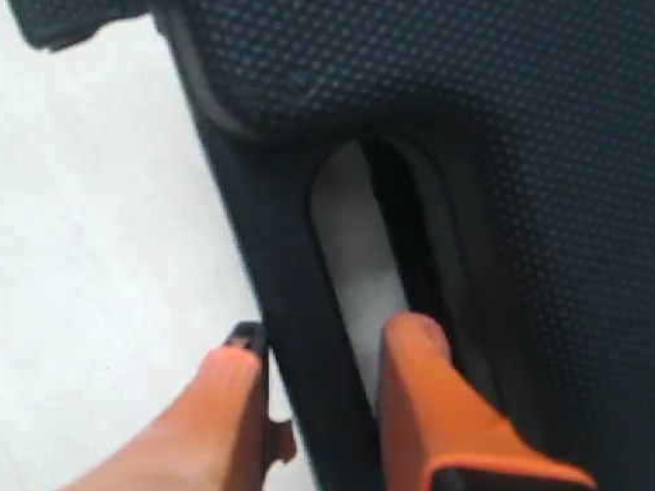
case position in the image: x=537, y=86
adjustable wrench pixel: adjustable wrench not visible
